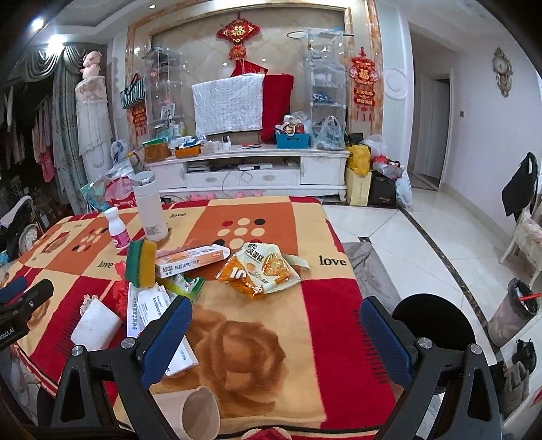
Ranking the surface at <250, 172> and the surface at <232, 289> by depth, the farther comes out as the surface at <250, 172>.
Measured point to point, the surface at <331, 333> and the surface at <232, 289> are 175 millimeters apart.
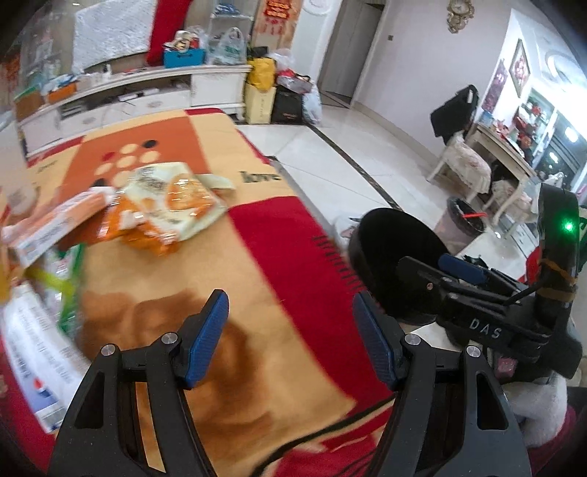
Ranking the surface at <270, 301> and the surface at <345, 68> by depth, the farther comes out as the surface at <345, 68>.
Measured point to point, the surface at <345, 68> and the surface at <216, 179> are 4291 millimeters apart.
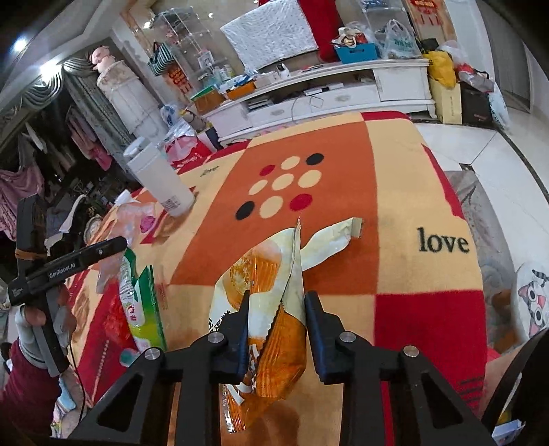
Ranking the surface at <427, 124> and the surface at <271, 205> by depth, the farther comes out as the surface at <427, 124>.
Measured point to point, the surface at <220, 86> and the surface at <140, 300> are 2016 millimeters apart.
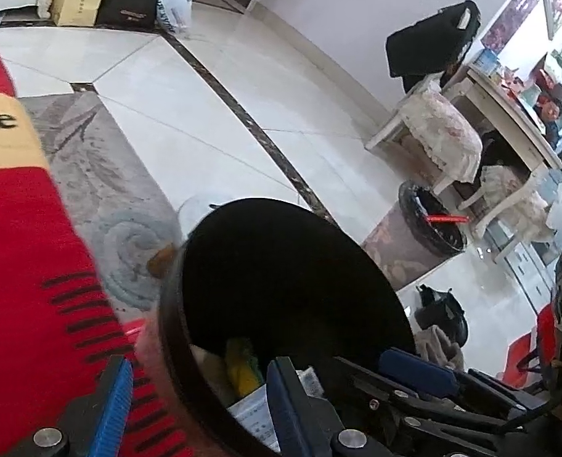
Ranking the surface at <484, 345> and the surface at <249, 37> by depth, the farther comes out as the surface at <249, 37>.
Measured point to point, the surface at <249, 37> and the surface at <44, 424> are 2688 millimeters apart.
